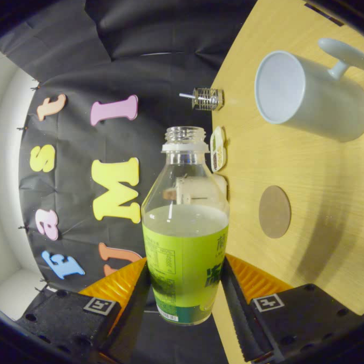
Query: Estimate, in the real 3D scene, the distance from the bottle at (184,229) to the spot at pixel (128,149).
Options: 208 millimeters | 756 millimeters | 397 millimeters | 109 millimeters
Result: 756 millimeters
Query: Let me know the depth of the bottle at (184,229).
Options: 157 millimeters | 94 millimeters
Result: 94 millimeters
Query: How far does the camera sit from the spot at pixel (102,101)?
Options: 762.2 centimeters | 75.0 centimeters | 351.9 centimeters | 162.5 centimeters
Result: 75.0 centimeters
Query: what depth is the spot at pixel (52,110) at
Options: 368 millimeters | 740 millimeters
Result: 740 millimeters
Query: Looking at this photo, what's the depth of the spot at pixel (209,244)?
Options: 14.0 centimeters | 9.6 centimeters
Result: 9.6 centimeters
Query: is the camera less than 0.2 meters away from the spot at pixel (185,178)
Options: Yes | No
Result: Yes
